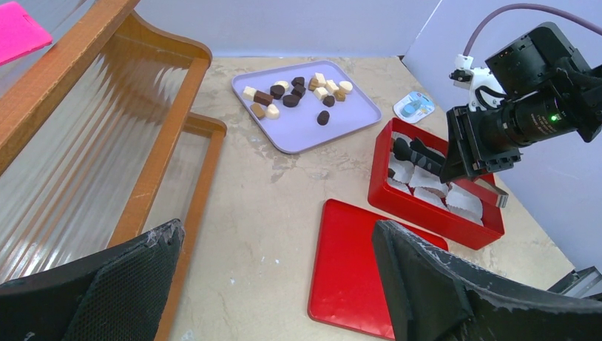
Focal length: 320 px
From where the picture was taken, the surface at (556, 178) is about 27.8 in away.
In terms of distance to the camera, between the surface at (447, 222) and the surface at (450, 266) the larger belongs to the surface at (447, 222).
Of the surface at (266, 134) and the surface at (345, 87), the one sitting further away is the surface at (345, 87).
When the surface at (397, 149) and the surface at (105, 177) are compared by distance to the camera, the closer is the surface at (105, 177).
